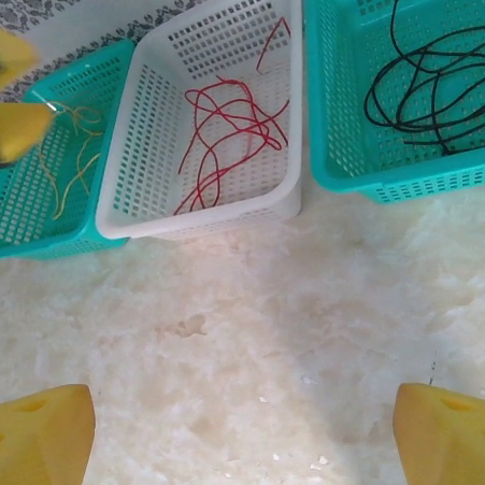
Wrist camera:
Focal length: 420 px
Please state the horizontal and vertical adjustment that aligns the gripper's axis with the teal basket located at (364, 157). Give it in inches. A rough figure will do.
right 5in; down 2in
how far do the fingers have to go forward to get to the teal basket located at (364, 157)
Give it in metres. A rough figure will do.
about 0.40m
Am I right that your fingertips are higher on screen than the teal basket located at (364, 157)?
no
